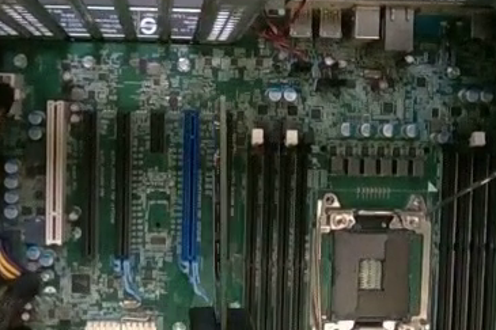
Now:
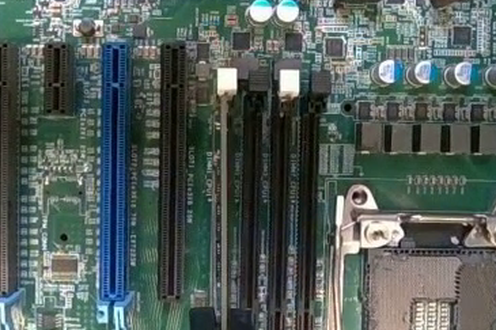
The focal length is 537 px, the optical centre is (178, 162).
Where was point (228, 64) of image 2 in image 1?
[256, 124]
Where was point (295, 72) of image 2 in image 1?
[295, 131]
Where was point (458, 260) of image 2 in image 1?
[385, 236]
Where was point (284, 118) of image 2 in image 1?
[287, 155]
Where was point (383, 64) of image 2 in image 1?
[343, 125]
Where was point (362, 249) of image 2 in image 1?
[331, 230]
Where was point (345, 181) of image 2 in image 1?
[322, 191]
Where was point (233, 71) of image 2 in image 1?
[261, 130]
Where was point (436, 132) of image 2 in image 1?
[373, 163]
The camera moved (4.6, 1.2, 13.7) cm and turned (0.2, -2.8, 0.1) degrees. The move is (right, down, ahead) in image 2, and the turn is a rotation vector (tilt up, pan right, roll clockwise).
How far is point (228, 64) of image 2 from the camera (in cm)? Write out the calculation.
Same point in image 1: (256, 124)
Lens distortion: small
Corrected for the turn = (256, 124) rotated by (-0.2, 2.8, -0.1) degrees = (283, 125)
Disparity in y = 125 - 64 = 61 px
Pixels from centre = 125 - 162 = -37 px
Depth = (focal length * move down - pixels from centre * move ahead) / disparity = (537 * 1.2 - (-37) * 13.7) / 61 = (644.4 - (-506.9)) / 61 = 1151.3 / 61 = 18.9 cm
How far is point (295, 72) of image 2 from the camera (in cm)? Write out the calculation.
Same point in image 1: (295, 131)
Lens distortion: small
Corrected for the turn = (295, 131) rotated by (-0.2, 2.8, -0.1) degrees = (323, 132)
Disparity in y = 132 - 72 = 60 px
Pixels from centre = 132 - 162 = -30 px
Depth = (focal length * move down - pixels from centre * move ahead) / disparity = (537 * 1.2 - (-30) * 13.7) / 60 = (644.4 - (-411)) / 60 = 1055.4 / 60 = 17.6 cm
